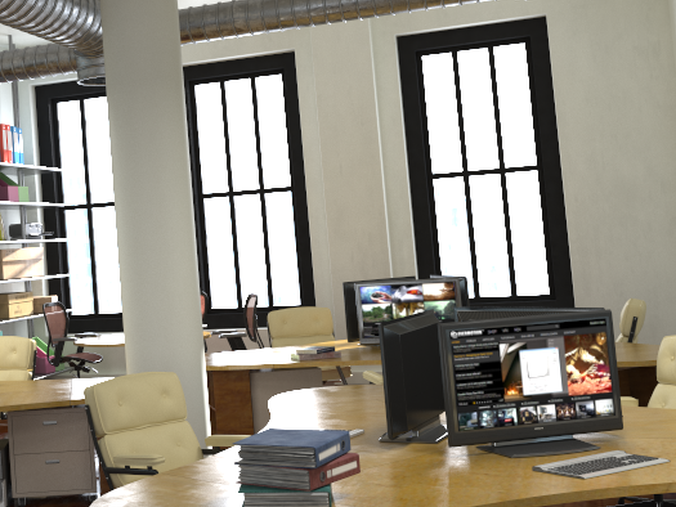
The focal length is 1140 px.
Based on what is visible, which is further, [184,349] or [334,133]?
[334,133]

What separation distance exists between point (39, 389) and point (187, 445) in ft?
7.23

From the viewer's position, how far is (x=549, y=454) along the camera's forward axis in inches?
200

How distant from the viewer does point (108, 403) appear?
586 cm

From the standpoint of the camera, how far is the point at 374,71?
13.6 metres

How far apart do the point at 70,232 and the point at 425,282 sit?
11.5 metres

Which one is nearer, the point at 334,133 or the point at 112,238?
the point at 334,133

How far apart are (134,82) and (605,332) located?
337cm

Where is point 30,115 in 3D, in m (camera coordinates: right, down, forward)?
(-3.92, -1.79, 14.47)

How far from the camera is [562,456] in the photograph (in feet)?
16.6

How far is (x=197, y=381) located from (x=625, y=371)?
3.18 meters

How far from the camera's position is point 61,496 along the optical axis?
7903 mm

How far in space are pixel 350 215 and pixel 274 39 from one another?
2319 mm

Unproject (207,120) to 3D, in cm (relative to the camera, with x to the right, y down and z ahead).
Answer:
(-226, -237, 2054)

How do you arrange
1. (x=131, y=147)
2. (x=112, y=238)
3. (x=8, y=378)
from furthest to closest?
(x=112, y=238) → (x=8, y=378) → (x=131, y=147)

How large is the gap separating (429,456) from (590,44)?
907 centimetres

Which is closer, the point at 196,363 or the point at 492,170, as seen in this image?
the point at 196,363

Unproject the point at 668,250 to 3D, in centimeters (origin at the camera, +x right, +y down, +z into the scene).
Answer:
(331, -6, 1328)

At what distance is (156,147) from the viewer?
7323mm

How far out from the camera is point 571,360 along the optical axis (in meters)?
5.29

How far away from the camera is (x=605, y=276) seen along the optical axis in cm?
1339

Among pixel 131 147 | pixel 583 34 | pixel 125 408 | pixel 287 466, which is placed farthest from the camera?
pixel 583 34

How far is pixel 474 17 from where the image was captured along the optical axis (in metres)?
13.5
